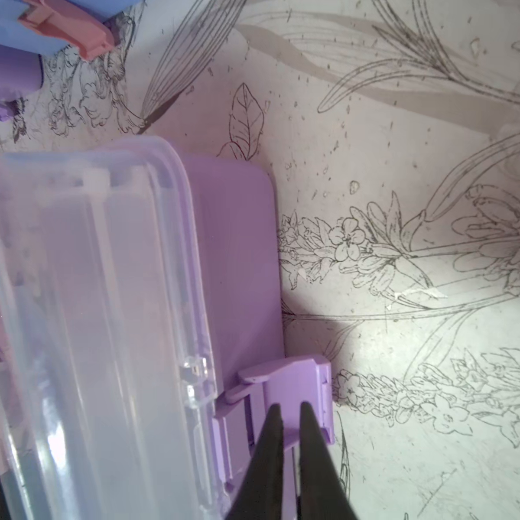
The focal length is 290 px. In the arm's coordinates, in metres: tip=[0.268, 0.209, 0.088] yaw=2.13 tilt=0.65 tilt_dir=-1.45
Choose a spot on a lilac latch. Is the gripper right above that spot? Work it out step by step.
Lilac latch: at (284, 387)
Spot straight below the gripper: (374, 328)
Offset right in the picture ≈ -0.031 m
Offset up in the picture ≈ -0.023 m
Picture right, in the arm's axes = (cos(yaw), sin(yaw)) = (cos(2.13), sin(2.13)) = (-0.531, 0.848)
Picture up, in the arm's axes = (-sin(yaw), cos(yaw)) = (-0.848, -0.531)
Move = offset right · picture right + offset up · picture up = -0.031 · (-0.531, 0.848) + (-0.023) · (-0.848, -0.531) = (0.036, -0.014) m
New position = tip + move = (0.268, 0.209) + (0.036, -0.014) = (0.304, 0.195) m
Distance to move = √(0.036² + (-0.014)²) = 0.039 m
Lined up (within 0.02 m)? 0.039 ≥ 0.02, so no
